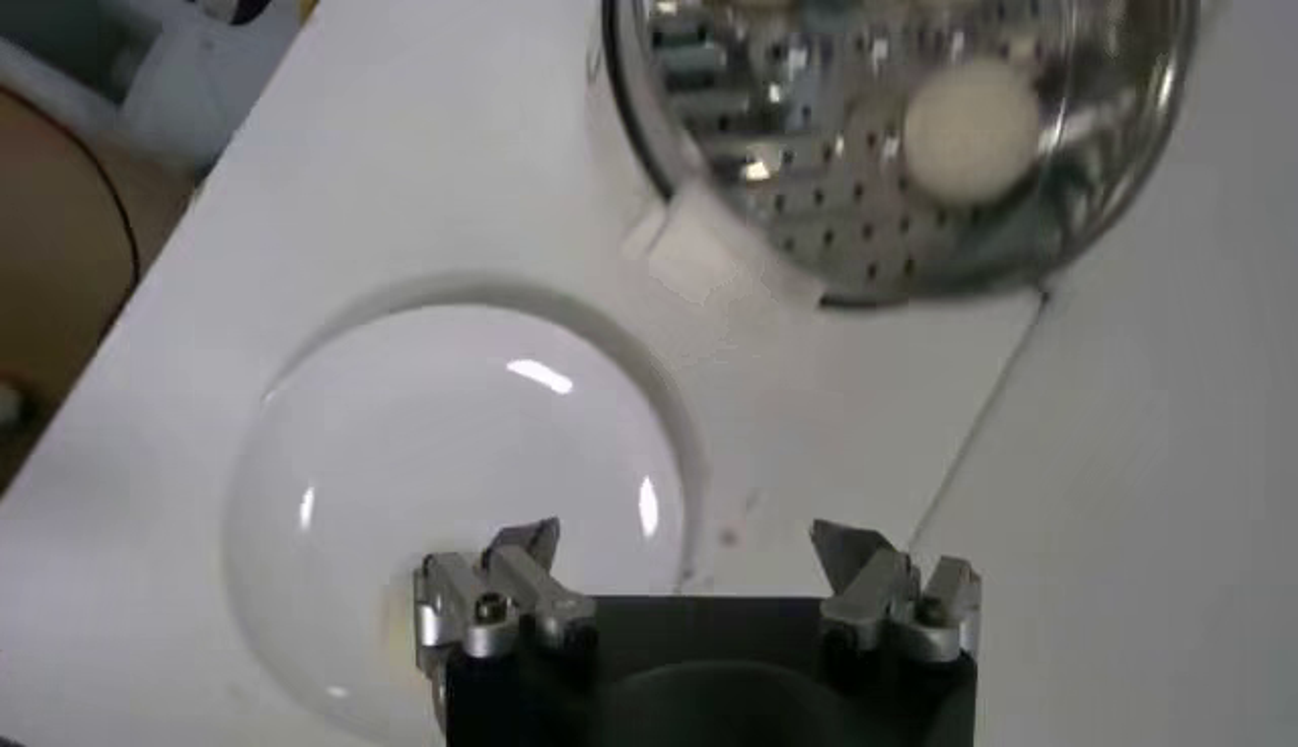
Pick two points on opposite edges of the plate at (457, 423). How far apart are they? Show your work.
Actual span ~ 30.4 cm
Edges: (243, 633), (631, 381)
Apparent span = sqrt((631 - 243)**2 + (633 - 381)**2) = 463 px
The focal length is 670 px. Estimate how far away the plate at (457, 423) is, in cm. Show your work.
Depth = focal length * actual span / apparent span = 670 * 30.4 / 463 = 44.0 cm
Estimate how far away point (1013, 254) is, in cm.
33.4
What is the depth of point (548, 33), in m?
0.470
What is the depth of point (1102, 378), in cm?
49.1
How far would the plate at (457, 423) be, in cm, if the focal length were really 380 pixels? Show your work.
Depth = focal length * actual span / apparent span = 380 * 30.4 / 463 = 25.0 cm
